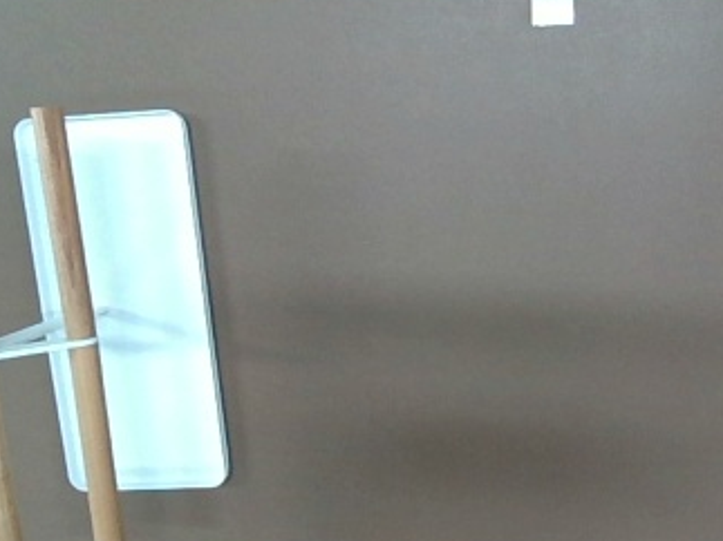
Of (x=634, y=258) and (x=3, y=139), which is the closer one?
(x=634, y=258)

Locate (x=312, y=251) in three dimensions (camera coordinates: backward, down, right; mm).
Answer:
(-546, -11, -29)

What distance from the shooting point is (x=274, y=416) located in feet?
1.862

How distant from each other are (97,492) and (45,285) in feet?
0.524

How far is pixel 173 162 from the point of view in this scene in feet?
1.802

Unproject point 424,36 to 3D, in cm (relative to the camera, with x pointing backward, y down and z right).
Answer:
(-51.2, -13.7, 3.7)

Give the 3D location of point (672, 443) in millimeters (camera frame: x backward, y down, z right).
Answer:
(-516, 108, 193)

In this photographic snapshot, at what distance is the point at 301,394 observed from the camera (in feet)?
1.843

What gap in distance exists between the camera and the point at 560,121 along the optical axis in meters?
0.502

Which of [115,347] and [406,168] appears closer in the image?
[406,168]

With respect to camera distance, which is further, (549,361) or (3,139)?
(3,139)

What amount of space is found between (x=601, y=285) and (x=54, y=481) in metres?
0.382

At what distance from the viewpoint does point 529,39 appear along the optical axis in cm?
49.9

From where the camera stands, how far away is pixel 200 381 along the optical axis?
0.567 m

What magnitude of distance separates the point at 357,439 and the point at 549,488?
127 mm

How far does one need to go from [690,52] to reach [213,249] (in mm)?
310

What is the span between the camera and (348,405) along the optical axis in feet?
1.825

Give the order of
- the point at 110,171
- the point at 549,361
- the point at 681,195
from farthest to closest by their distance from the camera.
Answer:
the point at 110,171 > the point at 549,361 > the point at 681,195

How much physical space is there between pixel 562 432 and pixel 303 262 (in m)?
0.193

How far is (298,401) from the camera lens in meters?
0.563

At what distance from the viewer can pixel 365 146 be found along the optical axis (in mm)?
529

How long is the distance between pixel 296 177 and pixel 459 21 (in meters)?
0.135

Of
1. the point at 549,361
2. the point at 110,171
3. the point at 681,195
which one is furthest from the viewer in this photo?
the point at 110,171
